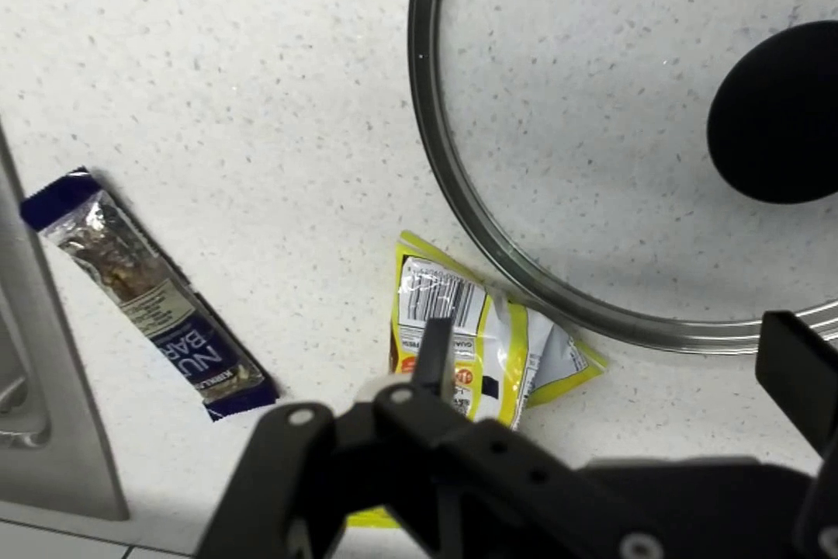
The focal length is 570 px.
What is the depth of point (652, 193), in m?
0.266
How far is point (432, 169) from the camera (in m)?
0.259
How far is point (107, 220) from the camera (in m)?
0.291
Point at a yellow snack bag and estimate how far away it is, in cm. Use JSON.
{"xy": [479, 321], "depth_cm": 26.9}
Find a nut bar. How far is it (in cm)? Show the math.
Position in the image: (150, 299)
Endpoints: (48, 185), (257, 407)
Apparent size = sqrt((257 - 48)^2 + (407 - 185)^2) = 305 px
Real size: about 16.5 cm
Depth = focal length * real size / apparent size = 570 * 16.5 / 305 = 30.8 cm
